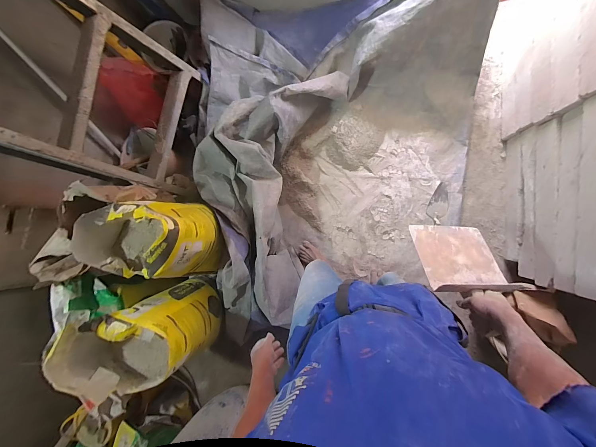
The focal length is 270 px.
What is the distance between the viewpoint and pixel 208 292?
3.922 ft

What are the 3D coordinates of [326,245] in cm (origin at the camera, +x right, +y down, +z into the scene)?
(14.5, 11.1, 135.1)

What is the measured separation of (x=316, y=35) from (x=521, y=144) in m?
1.081

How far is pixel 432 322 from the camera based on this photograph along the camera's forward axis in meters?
0.479

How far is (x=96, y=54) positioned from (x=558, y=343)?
6.131ft

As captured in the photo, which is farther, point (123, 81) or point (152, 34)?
point (152, 34)

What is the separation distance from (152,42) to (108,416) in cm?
151.7

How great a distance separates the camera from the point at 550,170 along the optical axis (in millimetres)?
942

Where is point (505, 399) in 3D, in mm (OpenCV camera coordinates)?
(167, 141, 213)

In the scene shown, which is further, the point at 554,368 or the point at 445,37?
the point at 445,37

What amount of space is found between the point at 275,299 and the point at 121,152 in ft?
3.660

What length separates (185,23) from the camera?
149.6 cm

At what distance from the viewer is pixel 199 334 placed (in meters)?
0.995

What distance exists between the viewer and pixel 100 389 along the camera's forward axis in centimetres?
83.4

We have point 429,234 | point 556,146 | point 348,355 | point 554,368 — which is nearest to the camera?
point 348,355

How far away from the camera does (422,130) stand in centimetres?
127.0

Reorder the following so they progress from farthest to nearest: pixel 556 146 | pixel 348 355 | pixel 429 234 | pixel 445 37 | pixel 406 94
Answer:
pixel 406 94 → pixel 445 37 → pixel 556 146 → pixel 429 234 → pixel 348 355

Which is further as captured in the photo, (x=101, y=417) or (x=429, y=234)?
(x=101, y=417)

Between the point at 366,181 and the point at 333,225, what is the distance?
27.3 centimetres

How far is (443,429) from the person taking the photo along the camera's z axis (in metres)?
0.191

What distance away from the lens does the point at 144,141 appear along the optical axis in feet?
4.532

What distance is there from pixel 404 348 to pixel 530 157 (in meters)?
1.177

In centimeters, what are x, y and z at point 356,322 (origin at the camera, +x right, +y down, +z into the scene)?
(8.9, 15.0, 40.2)
